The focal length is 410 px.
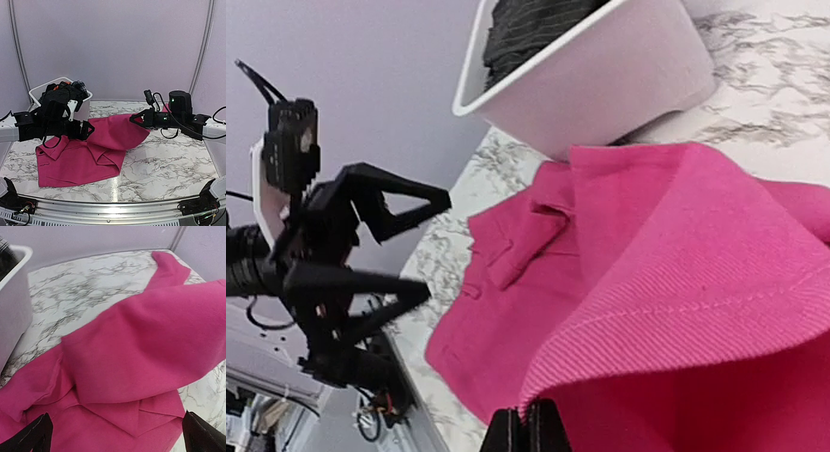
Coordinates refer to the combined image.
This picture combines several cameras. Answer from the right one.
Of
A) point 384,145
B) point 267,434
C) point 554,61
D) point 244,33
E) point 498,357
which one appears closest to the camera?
point 554,61

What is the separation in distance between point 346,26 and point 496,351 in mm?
579

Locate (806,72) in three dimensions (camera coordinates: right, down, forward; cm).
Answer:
(28.0, -15.0, 32.8)

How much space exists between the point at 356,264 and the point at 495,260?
357 mm

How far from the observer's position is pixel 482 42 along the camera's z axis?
52.8 centimetres

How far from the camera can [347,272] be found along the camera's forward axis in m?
0.213

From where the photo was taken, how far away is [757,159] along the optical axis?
0.338 m

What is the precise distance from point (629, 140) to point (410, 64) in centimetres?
44.0

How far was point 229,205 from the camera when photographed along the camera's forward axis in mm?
578

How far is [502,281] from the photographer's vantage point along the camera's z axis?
0.499 m

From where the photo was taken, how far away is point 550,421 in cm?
8.4

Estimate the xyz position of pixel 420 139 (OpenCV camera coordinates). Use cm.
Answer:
(-19.9, -16.1, 73.9)

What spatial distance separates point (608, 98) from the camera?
15.96 inches

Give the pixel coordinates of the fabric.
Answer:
[547, 373]

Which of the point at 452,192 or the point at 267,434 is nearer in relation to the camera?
the point at 452,192

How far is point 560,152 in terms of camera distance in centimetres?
48.1

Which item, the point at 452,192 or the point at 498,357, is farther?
the point at 452,192

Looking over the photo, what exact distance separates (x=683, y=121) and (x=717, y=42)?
4.88 inches
